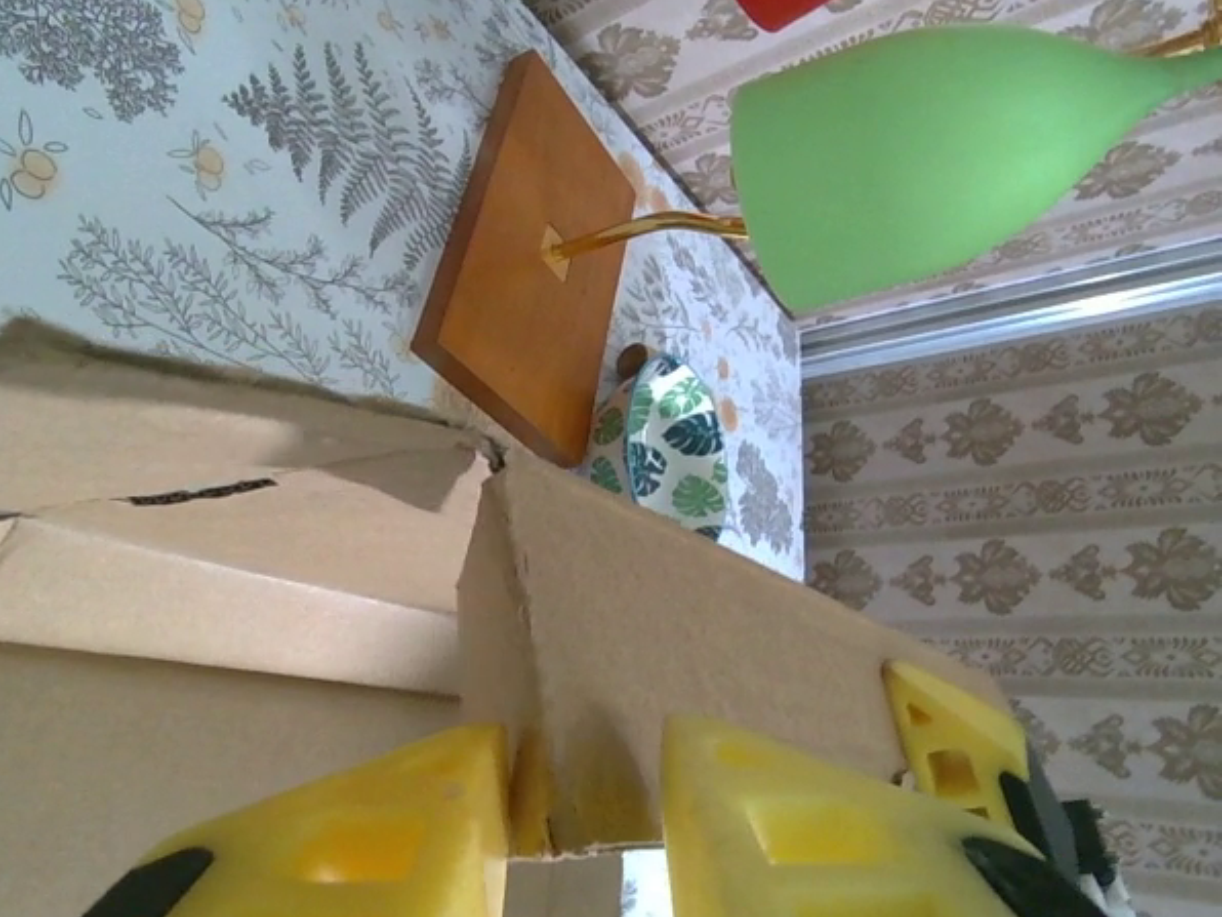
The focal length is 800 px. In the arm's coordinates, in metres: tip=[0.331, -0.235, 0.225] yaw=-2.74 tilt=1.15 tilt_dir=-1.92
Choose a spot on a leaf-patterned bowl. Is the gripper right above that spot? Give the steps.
Leaf-patterned bowl: pixel (659, 437)
Spot straight below the gripper: (577, 756)
Error right in the picture ~ 0.351 m
Error up in the picture ~ 0.164 m
Picture right, in the arm's axes = (cos(yaw), sin(yaw)) = (cos(-2.74), sin(-2.74)) = (-0.920, -0.391)
Picture up, in the arm's axes = (-sin(yaw), cos(yaw)) = (0.391, -0.920)
Move = error right * picture right + error up * picture up = 0.351 * (-0.920, -0.391) + 0.164 * (0.391, -0.920) = (-0.259, -0.288) m
New position = tip + move = (0.331, -0.235) + (-0.259, -0.288) = (0.072, -0.523) m
Distance to move = sqrt((-0.259)**2 + (-0.288)**2) = 0.387 m
Lined up (within 0.02 m)? 0.387 >= 0.02, so no
